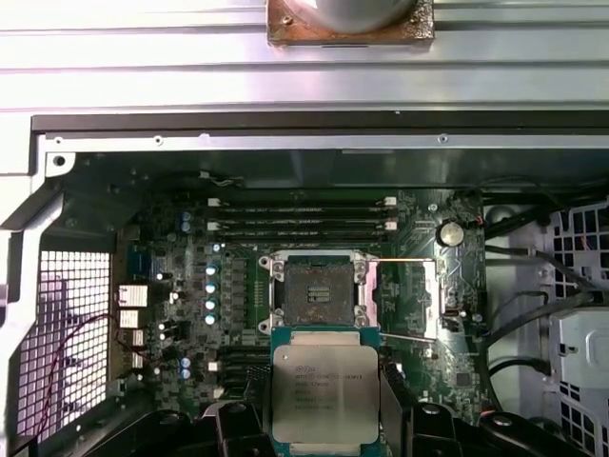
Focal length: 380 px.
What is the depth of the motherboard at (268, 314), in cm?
32.3
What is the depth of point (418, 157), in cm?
23.6
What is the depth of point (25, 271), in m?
0.196
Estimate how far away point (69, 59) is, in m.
0.359
